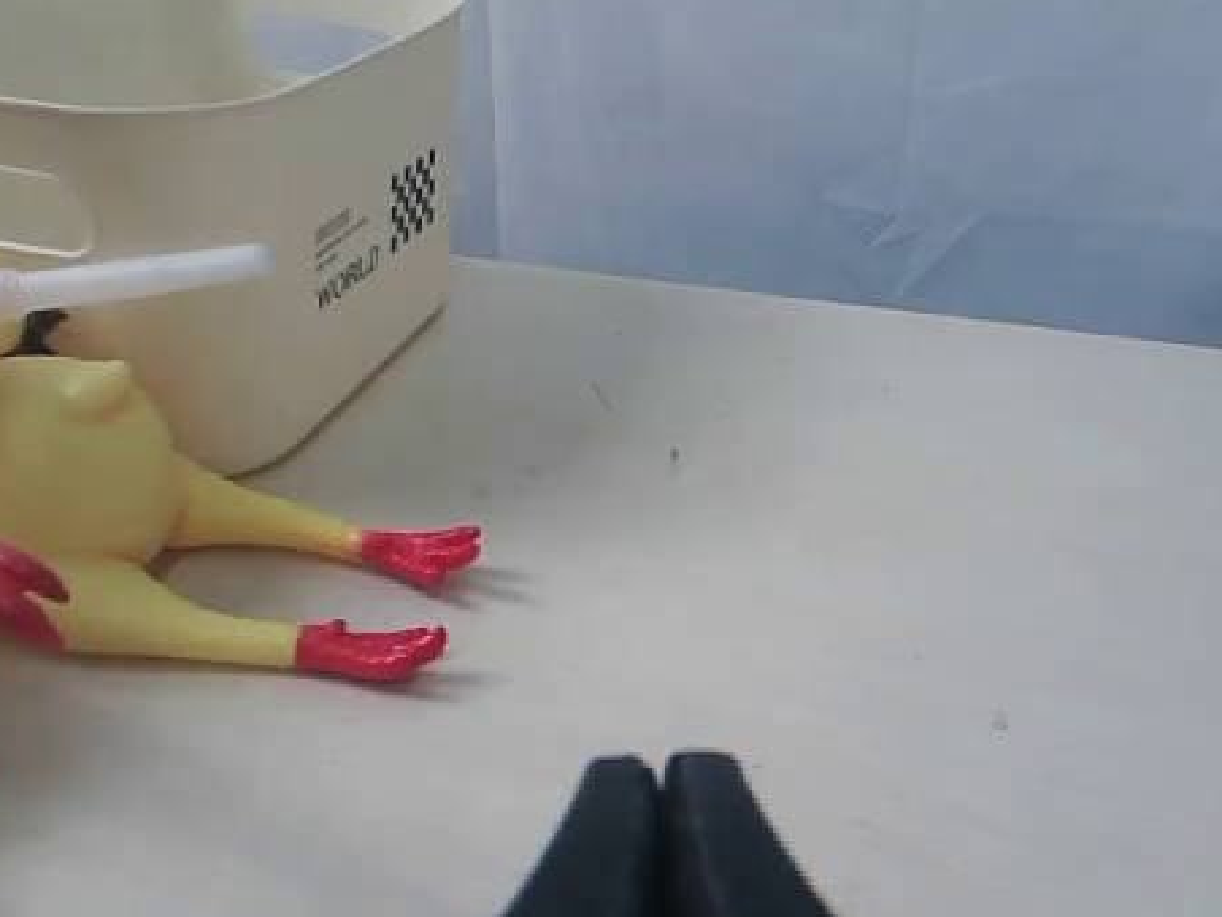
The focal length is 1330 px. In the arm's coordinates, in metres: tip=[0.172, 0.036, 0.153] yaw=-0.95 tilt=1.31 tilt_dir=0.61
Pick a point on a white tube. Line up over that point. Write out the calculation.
White tube: at (12, 293)
Spot straight below the gripper: below the image
Offset right in the image ≈ -0.194 m
Offset up in the image ≈ 0.303 m
Image right, in the arm's axes = (cos(yaw), sin(yaw)) = (cos(-0.95), sin(-0.95)) = (0.582, -0.813)
Image up, in the arm's axes = (-sin(yaw), cos(yaw)) = (0.813, 0.582)
Move = offset right × image right + offset up × image up = -0.194 × (0.582, -0.813) + 0.303 × (0.813, 0.582) = (0.133, 0.334) m
New position = tip + move = (0.172, 0.036) + (0.133, 0.334) = (0.305, 0.370) m
Distance to move = √(0.133² + 0.334²) = 0.360 m
Lined up before moving (within 0.02 m)? 0.360 ≥ 0.02, so no
